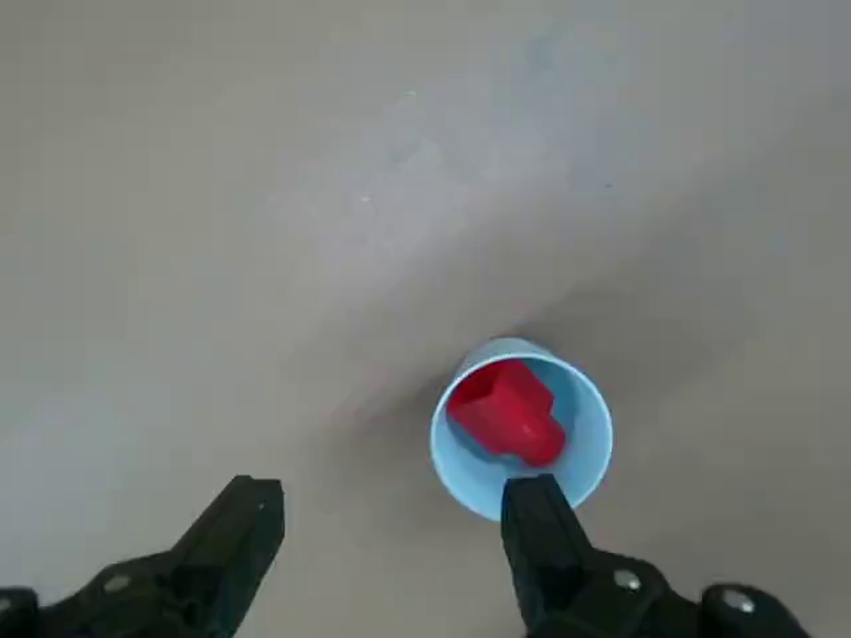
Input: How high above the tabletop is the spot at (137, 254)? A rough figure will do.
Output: 0 in
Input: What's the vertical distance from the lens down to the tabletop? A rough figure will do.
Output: 11 in
